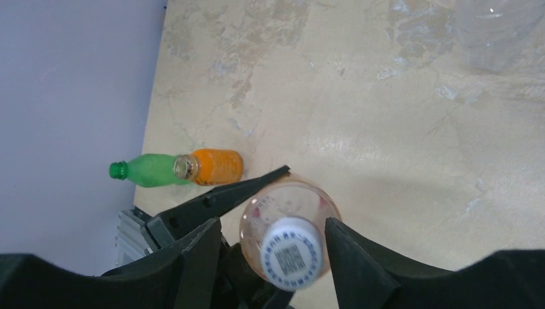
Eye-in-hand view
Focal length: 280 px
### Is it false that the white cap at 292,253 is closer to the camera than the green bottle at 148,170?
No

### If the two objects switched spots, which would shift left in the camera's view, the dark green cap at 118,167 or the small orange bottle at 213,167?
The small orange bottle

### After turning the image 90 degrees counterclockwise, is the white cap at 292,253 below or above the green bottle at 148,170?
Above

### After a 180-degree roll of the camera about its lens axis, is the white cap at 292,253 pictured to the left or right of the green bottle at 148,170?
Left

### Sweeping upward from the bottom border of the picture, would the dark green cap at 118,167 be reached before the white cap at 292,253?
No

